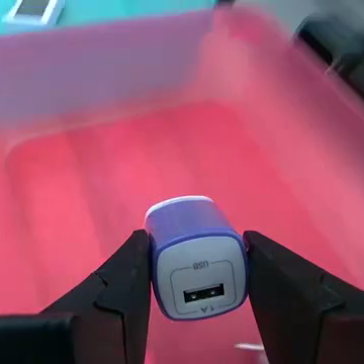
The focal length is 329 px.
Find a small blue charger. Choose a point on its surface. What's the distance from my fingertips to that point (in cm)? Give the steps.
Where the fingertips would meet: pixel (195, 243), depth ≈ 11.0 cm
Small blue charger: pixel (193, 265), depth ≈ 9.3 cm
Ahead = object depth - fingertip depth = 9.3 - 11.0 = -1.7 cm
Right of the fingertips ≈ -0.2 cm
Down from the fingertips ≈ 0.4 cm
Straight-line distance = √(ahead² + right² + down²) = √((-1.7)² + (-0.2)² + 0.4²) = 1.8 cm
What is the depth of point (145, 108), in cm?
23.7
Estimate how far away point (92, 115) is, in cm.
22.3
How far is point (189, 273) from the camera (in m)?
0.09
